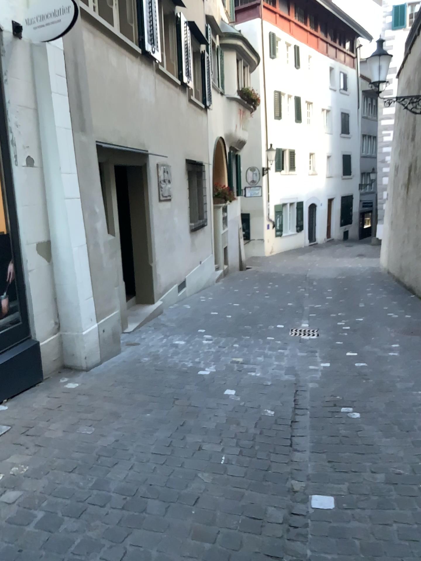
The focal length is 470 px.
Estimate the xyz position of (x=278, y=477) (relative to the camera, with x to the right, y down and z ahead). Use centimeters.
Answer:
(35, 103, 240)

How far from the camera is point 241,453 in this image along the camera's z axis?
2.64 meters

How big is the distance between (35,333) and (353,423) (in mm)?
2463

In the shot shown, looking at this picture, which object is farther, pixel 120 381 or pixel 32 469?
pixel 120 381

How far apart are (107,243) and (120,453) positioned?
2716mm

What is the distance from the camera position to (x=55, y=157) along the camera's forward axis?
12.6 ft

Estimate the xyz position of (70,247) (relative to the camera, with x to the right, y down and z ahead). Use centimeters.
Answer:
(-118, -23, 400)

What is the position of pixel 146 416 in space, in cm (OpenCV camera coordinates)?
(-41, 93, 310)

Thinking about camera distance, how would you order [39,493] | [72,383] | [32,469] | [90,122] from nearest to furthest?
[39,493], [32,469], [72,383], [90,122]

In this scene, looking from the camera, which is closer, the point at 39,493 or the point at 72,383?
the point at 39,493

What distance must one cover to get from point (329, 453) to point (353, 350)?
2.34 metres

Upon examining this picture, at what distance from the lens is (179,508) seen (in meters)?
2.11

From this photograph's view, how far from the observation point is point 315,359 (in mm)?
4582

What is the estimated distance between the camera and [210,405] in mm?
3352

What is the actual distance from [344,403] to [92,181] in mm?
2834

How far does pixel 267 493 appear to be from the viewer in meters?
2.26

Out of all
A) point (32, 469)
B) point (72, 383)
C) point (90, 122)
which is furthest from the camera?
point (90, 122)

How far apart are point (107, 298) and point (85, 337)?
747 mm

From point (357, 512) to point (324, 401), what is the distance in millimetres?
1390

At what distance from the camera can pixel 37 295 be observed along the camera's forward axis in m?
3.81

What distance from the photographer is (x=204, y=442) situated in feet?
9.05

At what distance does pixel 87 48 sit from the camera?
486 centimetres
